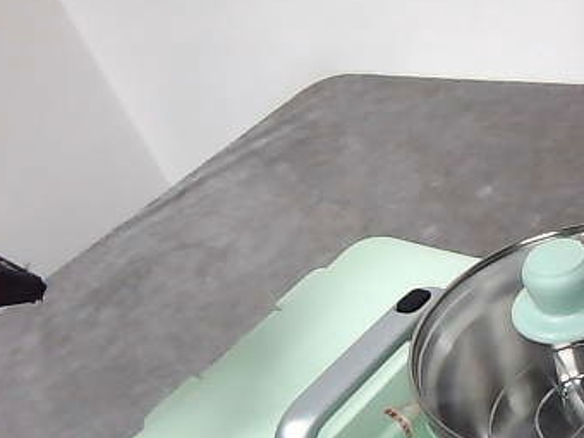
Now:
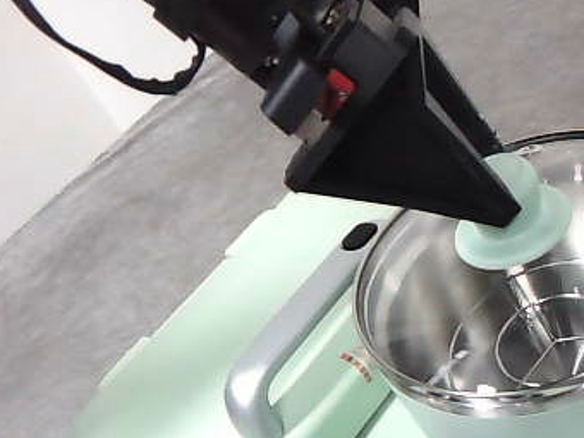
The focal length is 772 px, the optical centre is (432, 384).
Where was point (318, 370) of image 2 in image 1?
[362, 422]
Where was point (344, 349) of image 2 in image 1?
[389, 405]
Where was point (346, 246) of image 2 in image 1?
[399, 308]
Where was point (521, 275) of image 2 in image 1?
[564, 350]
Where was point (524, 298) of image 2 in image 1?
[565, 371]
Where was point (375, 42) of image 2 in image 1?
moved
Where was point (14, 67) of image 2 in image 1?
[73, 110]
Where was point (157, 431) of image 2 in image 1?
out of view
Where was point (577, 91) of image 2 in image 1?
out of view
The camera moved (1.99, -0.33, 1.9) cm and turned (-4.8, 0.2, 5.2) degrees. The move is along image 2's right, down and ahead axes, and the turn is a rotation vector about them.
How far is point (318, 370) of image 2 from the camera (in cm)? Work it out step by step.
In image 1: (362, 422)
Lens distortion: small
Corrected for the turn = (362, 422) rotated by (4.8, -0.2, -5.2) degrees = (360, 364)
Shift in x = 360 − 318 = 42 px
Pixels from centre = 360 − 432 = -72 px
Depth = (focal length × move right − pixels from centre × move ahead) ÷ shift = (772 × 1.99 − (-72) × 1.9) ÷ 42 = (1536.28 − (-136.8)) ÷ 42 = 1673.08 ÷ 42 = 39.8 cm
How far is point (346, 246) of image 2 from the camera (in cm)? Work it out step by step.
In image 1: (399, 308)
Lens distortion: small
Corrected for the turn = (399, 308) rotated by (4.8, -0.2, -5.2) degrees = (386, 246)
Shift in x = 386 − 346 = 40 px
Pixels from centre = 386 − 432 = -46 px
Depth = (focal length × move right − pixels from centre × move ahead) ÷ shift = (772 × 1.99 − (-46) × 1.9) ÷ 40 = (1536.28 − (-87.4)) ÷ 40 = 1623.68 ÷ 40 = 40.6 cm
